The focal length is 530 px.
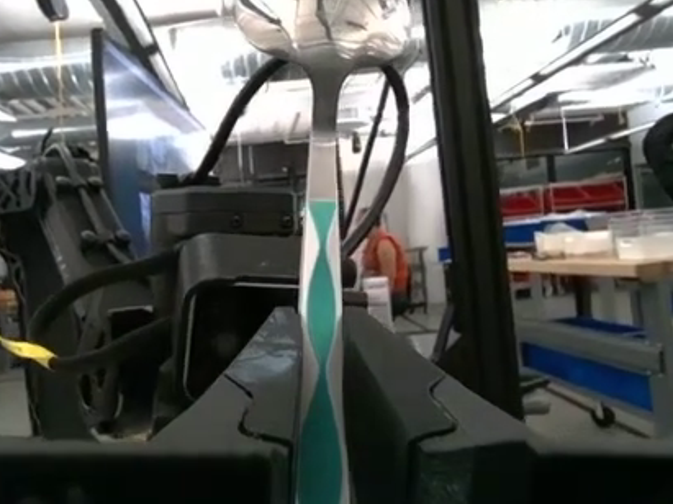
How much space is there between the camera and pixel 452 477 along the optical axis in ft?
0.175

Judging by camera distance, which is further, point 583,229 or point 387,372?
point 583,229

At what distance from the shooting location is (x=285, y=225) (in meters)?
0.246

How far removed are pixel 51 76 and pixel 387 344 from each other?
4.166m

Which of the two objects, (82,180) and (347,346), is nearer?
(347,346)

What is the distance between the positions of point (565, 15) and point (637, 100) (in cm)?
166.8

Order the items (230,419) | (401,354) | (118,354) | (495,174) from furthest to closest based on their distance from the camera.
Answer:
(495,174) > (118,354) > (401,354) > (230,419)

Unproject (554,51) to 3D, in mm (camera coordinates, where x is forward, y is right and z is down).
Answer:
(3938, 1518, -1418)

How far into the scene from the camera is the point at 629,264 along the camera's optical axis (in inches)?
72.94

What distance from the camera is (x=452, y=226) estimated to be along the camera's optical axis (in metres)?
0.433

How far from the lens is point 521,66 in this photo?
13.181 ft

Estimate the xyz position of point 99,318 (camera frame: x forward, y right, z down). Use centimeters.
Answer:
(29.1, -13.7, 3.8)

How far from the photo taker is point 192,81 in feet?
11.812

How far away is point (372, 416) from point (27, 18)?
4136 mm

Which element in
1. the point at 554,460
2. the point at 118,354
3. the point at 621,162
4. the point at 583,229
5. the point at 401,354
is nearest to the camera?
the point at 554,460

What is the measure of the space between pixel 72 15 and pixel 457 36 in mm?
3610

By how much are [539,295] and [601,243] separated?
4.993 ft

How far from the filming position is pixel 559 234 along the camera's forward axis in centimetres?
243.4

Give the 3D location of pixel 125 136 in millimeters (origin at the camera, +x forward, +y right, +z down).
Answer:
(829, -346, -189)

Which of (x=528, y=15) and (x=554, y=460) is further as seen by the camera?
(x=528, y=15)

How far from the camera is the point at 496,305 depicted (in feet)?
1.415

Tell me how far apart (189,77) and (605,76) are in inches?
134.84

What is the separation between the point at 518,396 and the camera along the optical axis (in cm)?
43.5
